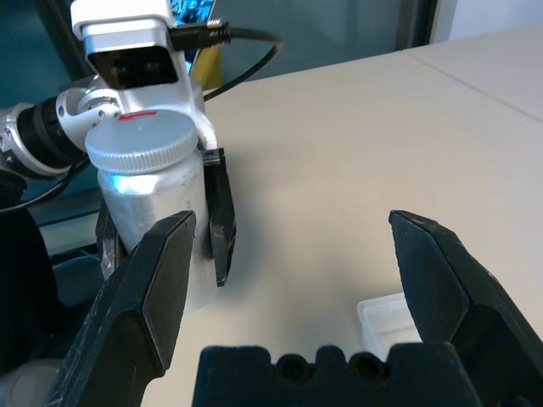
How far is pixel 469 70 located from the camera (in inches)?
25.26

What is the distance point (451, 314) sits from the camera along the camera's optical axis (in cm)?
8.2

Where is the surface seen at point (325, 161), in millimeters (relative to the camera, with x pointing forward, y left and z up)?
(462, -81, 58)

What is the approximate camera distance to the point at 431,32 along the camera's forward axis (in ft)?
4.609

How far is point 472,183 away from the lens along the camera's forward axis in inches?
15.35

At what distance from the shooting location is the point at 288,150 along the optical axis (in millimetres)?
494

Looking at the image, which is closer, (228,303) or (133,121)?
(133,121)

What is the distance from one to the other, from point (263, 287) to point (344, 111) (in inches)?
14.64

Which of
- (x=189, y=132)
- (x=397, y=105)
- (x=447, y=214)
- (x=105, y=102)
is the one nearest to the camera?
(x=189, y=132)

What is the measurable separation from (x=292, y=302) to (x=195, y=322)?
0.287ft

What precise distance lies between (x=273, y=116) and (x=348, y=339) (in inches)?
16.29

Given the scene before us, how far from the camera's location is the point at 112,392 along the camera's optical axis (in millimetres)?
70

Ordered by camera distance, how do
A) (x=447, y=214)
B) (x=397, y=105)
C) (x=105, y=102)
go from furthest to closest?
(x=397, y=105) → (x=447, y=214) → (x=105, y=102)

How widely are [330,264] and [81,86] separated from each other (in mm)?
268

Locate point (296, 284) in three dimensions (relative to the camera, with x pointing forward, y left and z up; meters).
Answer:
(0.315, -0.028, -0.076)

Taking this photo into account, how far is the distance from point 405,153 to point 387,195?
94mm

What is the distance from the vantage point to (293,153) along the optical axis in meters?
0.485

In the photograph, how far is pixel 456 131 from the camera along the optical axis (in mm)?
478

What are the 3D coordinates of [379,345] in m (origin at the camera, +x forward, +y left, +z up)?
(0.260, -0.088, -0.111)

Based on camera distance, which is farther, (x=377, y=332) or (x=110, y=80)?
(x=377, y=332)

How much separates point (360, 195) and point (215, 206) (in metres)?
0.245

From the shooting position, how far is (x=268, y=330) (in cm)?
28.2

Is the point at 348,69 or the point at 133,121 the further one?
the point at 348,69
